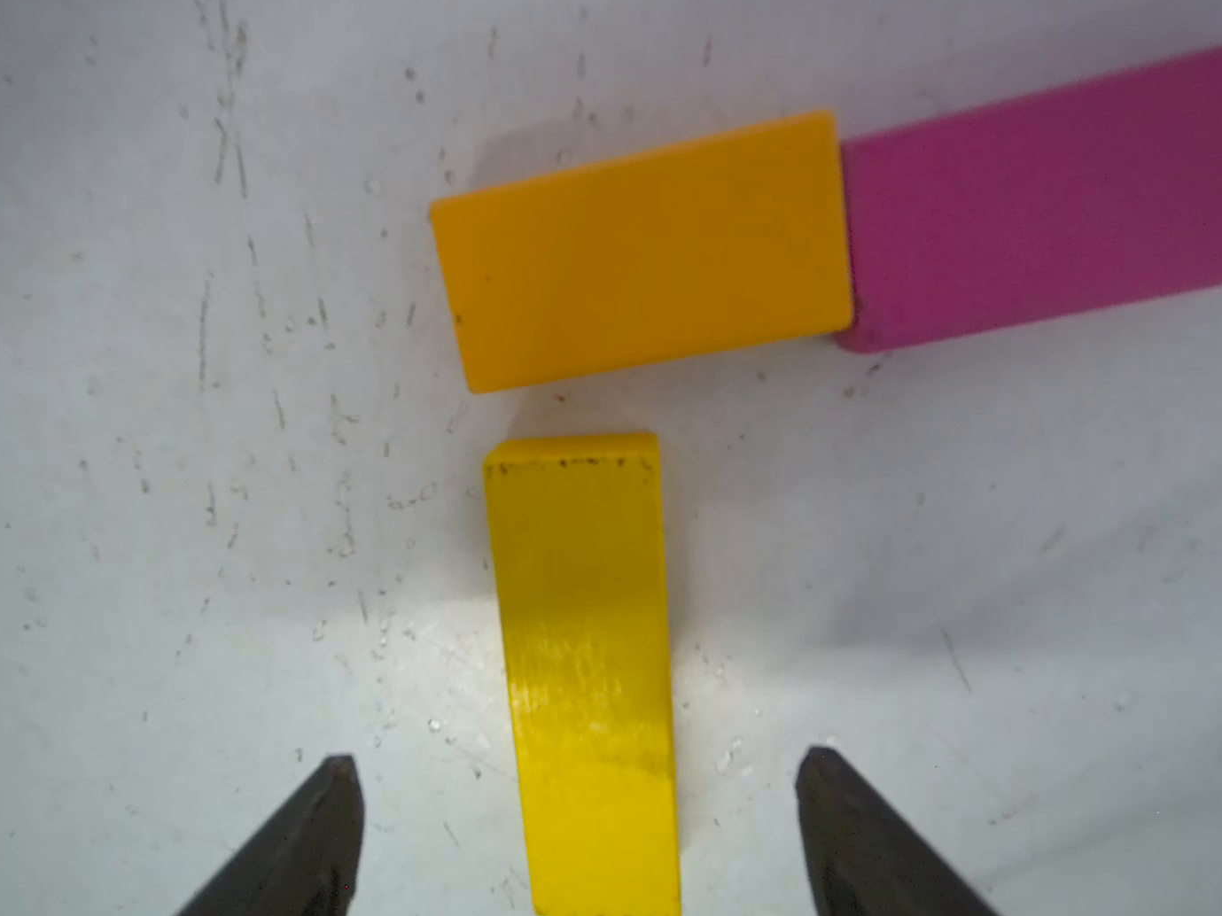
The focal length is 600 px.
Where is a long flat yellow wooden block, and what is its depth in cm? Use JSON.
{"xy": [586, 679], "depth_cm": 10.7}
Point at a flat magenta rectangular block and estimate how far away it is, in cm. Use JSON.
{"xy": [1086, 188], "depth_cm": 8.1}
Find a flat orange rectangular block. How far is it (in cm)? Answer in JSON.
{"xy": [642, 252], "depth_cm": 9.0}
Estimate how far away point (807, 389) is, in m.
0.106
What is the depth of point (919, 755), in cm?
11.8
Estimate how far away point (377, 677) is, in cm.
13.0
